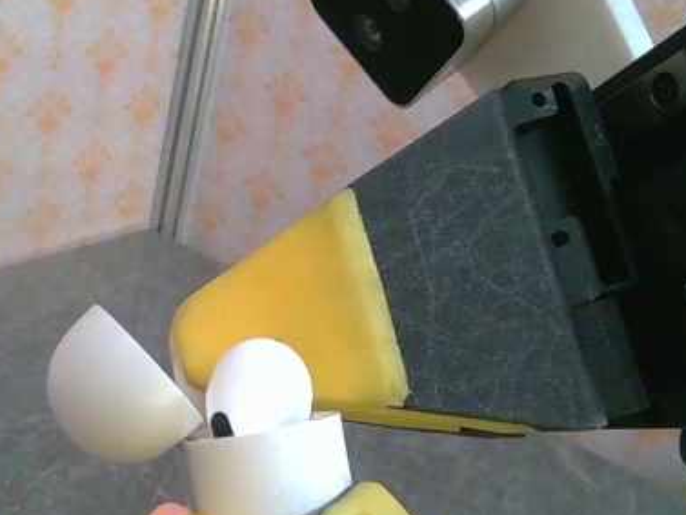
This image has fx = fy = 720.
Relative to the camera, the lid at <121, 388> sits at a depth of 8 cm.
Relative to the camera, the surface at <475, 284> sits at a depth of 11 cm.
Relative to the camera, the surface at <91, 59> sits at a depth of 75 cm.
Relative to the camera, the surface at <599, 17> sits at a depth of 15 cm.
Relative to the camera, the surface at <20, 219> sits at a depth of 75 cm.
